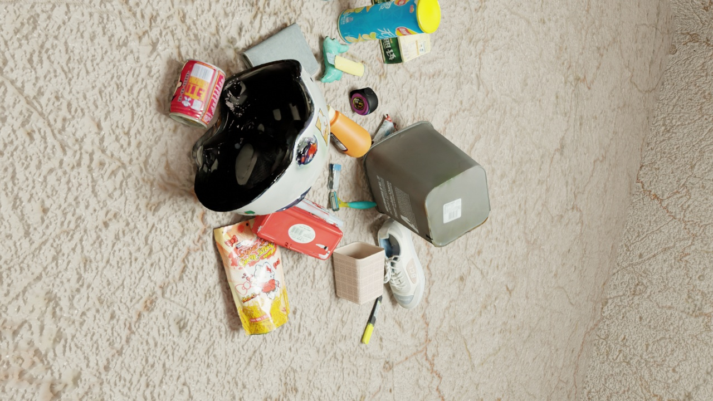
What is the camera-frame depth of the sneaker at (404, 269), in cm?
122.1
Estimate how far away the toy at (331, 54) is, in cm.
104.1
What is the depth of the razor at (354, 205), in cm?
113.0
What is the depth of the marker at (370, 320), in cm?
123.6
